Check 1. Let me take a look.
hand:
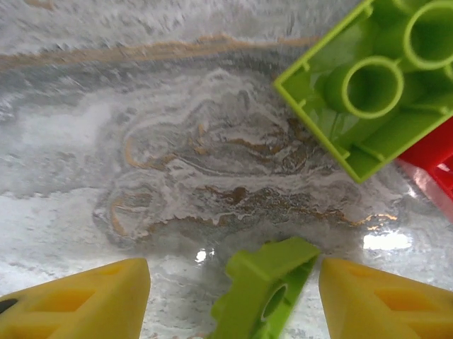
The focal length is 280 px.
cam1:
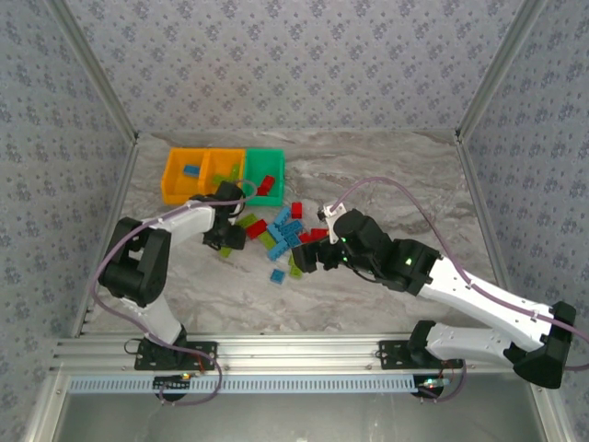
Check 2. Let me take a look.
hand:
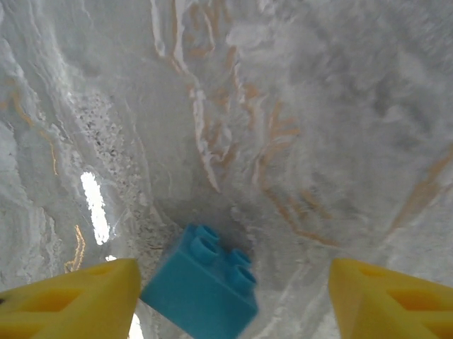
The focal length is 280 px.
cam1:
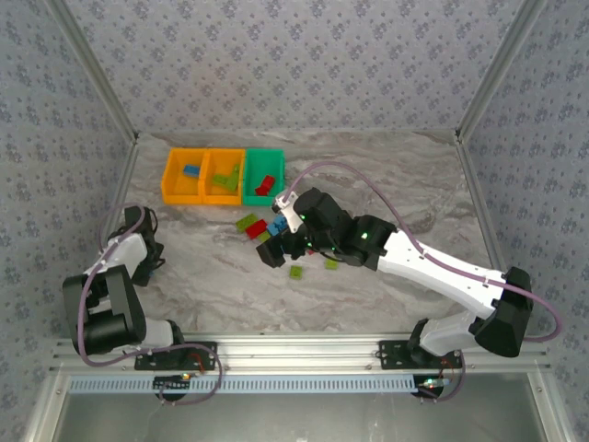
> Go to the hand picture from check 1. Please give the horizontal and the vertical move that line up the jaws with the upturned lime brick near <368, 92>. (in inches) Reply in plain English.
Needs 1.3 inches to the right and 2.3 inches up to point at the upturned lime brick near <368, 92>.
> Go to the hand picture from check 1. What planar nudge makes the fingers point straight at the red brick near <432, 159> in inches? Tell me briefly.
2.0 inches to the right and 1.7 inches up.
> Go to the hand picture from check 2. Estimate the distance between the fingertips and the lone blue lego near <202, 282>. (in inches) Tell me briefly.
approx 0.6 inches
